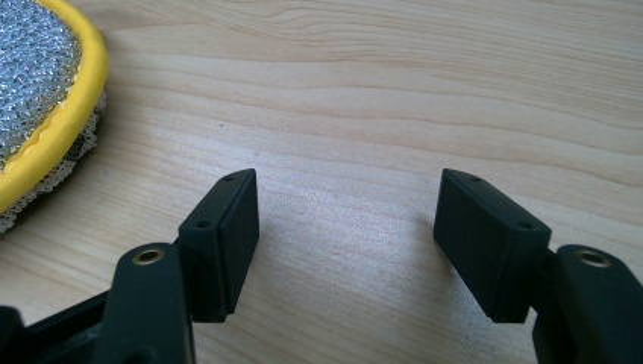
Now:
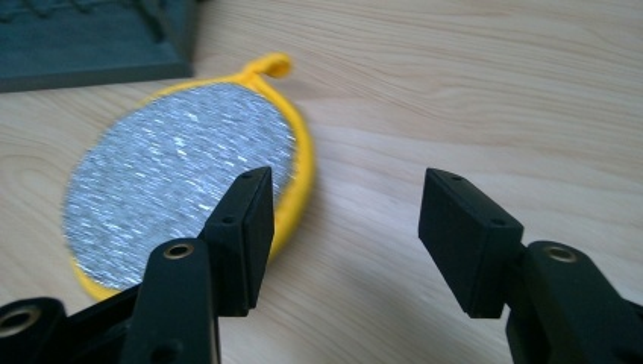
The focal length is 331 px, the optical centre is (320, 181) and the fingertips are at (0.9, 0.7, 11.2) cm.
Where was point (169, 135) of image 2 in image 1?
out of view
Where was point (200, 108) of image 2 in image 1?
out of view
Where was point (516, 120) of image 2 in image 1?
[359, 37]
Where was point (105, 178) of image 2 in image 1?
out of view
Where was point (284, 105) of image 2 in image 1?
[76, 18]
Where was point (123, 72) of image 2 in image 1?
out of view
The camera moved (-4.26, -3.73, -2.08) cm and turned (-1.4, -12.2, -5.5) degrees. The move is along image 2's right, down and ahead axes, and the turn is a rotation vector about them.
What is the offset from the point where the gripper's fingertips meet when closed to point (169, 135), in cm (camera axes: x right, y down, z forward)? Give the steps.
In image 1: out of view, so can't triangulate
Depth ≈ 15.0 cm
Right of the camera = (x - centre x) × depth / focal length = (169 - 320) × 15.0 / 331 = -6.8 cm
Down from the camera = (y - centre y) × depth / focal length = (135 - 181) × 15.0 / 331 = -2.1 cm
From the fingertips = (right, down, depth) - fingertips = (-6.8, -2.1, 15.0) - (0.9, 0.7, 11.2) = (-7.7, -2.8, 3.8) cm
Between the fingers? no
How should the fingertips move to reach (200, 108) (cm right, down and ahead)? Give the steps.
In image 1: out of view, so can't triangulate
Depth ≈ 15.6 cm
Right of the camera = (x - centre x) × depth / focal length = (200 - 320) × 15.6 / 331 = -5.7 cm
Down from the camera = (y - centre y) × depth / focal length = (108 - 181) × 15.6 / 331 = -3.4 cm
From the fingertips = (right, down, depth) - fingertips = (-5.7, -3.4, 15.6) - (0.9, 0.7, 11.2) = (-6.6, -4.1, 4.4) cm
Between the fingers? no
